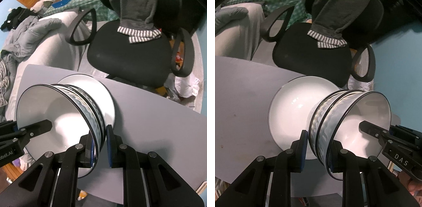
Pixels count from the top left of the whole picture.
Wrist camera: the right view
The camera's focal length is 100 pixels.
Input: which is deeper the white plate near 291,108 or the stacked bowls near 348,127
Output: white plate
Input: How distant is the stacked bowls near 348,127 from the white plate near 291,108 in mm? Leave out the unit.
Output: 121
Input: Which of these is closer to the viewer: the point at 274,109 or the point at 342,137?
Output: point at 342,137
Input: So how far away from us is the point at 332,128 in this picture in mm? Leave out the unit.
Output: 76
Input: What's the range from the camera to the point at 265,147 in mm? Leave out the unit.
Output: 194
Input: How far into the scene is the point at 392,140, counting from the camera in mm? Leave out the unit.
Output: 91
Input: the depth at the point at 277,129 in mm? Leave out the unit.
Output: 175
